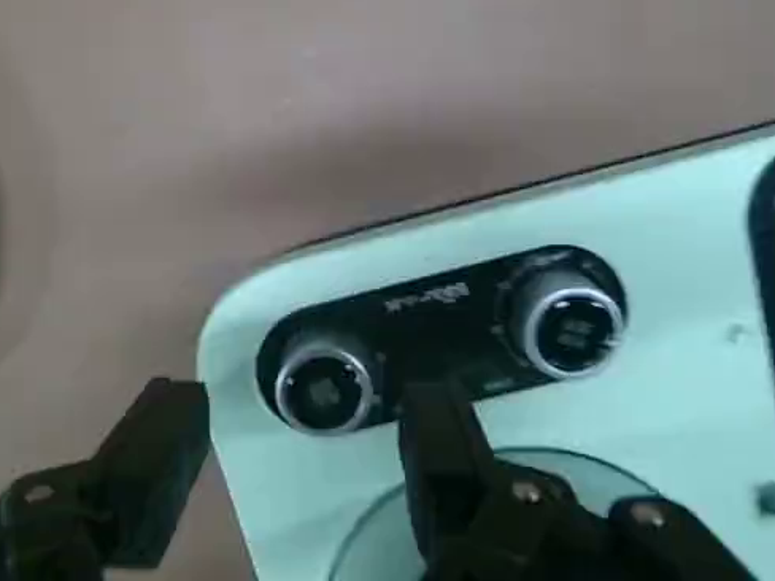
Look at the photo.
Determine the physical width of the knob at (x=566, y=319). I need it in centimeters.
3.6 centimeters, roughly.
